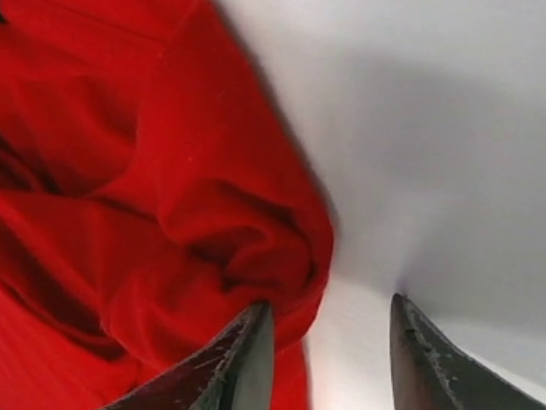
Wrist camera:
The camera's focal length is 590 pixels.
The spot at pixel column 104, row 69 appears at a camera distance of 7 inches.
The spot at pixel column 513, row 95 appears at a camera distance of 4 inches.
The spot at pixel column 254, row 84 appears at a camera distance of 5 inches.
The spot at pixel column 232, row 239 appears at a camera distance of 6 inches.
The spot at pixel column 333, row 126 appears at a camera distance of 5 inches.
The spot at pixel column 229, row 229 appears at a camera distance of 6 inches.
